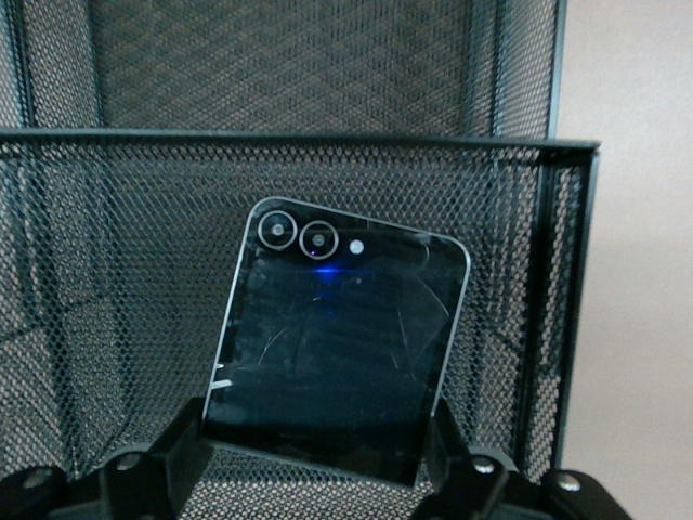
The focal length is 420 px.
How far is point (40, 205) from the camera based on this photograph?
0.720 ft

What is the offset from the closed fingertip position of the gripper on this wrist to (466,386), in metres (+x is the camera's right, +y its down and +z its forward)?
(0.079, 0.013, 0.080)

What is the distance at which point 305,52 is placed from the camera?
0.263 meters

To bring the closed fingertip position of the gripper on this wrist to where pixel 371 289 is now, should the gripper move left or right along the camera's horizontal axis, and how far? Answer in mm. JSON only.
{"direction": "right", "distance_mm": 18}

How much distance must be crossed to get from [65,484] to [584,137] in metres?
0.320

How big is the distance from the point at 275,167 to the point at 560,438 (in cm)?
14.5

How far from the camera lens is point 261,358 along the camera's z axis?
0.141 m

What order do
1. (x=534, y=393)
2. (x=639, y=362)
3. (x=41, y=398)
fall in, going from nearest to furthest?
(x=534, y=393), (x=41, y=398), (x=639, y=362)

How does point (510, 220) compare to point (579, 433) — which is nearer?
point (510, 220)

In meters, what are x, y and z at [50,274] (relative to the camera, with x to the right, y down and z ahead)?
(-0.163, 0.007, 0.226)

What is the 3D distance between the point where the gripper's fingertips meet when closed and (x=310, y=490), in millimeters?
111

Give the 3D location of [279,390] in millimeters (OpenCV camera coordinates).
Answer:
(-23, 43, 141)

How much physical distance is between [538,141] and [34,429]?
0.269m

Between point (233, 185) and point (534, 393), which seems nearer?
point (534, 393)

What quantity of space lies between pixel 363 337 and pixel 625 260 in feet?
0.806

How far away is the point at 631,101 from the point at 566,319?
209mm

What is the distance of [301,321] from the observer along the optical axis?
14.2cm

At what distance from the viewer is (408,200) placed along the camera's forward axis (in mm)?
230

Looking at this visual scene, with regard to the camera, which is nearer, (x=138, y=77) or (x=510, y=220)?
(x=510, y=220)

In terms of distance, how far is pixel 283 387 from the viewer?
0.463ft

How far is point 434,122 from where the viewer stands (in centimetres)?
27.3

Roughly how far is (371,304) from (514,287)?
0.256 feet

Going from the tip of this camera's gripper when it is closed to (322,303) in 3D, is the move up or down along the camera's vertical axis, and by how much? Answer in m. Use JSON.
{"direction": "up", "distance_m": 0.046}

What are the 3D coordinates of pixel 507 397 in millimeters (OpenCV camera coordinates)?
(71, 61, 187)

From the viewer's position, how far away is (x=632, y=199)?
0.287 m

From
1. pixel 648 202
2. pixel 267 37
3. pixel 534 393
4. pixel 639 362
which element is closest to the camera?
pixel 534 393

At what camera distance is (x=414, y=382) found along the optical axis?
0.141 metres
